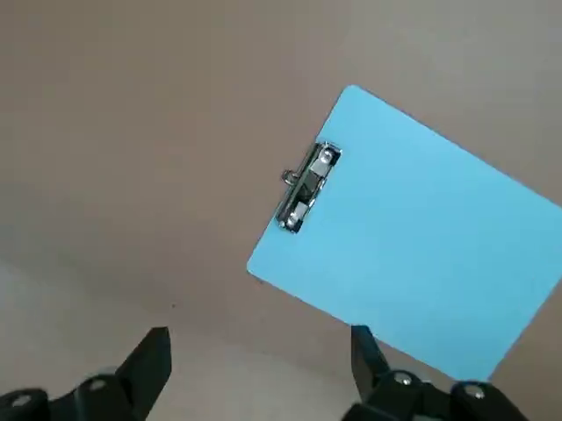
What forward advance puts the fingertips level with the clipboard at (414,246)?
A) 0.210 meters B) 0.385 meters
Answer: A
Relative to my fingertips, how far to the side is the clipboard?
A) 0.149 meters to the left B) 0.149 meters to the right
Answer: B
